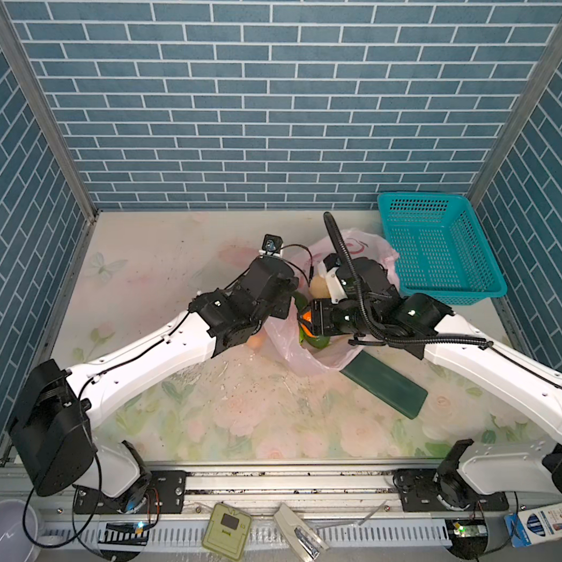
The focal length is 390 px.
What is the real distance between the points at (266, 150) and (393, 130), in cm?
34.9
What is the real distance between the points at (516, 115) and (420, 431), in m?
0.806
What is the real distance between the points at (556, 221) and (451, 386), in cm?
44.4
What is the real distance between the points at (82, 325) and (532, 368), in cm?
93.2
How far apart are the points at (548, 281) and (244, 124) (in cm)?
83.7
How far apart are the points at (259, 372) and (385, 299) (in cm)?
42.5
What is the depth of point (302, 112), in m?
1.018
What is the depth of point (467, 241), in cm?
110.3
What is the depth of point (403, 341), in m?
0.546
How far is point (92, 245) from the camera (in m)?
1.156
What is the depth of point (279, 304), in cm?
71.3
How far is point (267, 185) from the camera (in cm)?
120.5
